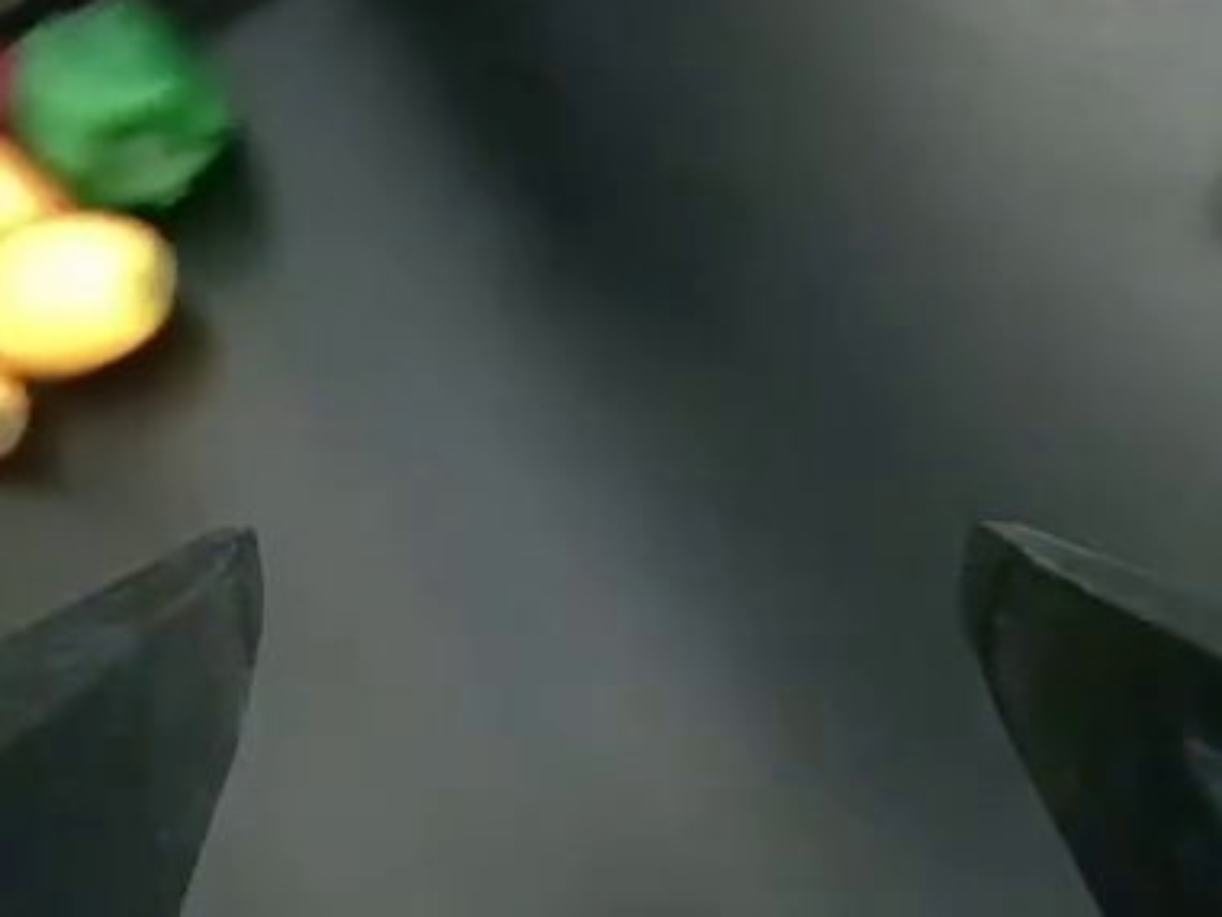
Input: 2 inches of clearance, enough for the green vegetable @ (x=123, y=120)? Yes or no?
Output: No
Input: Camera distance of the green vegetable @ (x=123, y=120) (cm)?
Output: 41.8 centimetres
